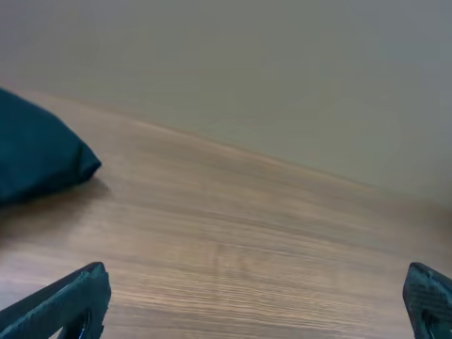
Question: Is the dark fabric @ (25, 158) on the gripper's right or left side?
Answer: Left, judging by the image.

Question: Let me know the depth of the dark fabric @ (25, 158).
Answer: That's 30.6 cm.

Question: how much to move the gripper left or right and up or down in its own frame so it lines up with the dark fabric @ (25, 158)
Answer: Shift 23.6 cm left and 5.2 cm down.

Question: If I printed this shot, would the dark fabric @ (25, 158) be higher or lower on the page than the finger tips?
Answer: The dark fabric @ (25, 158) is higher in the shot.

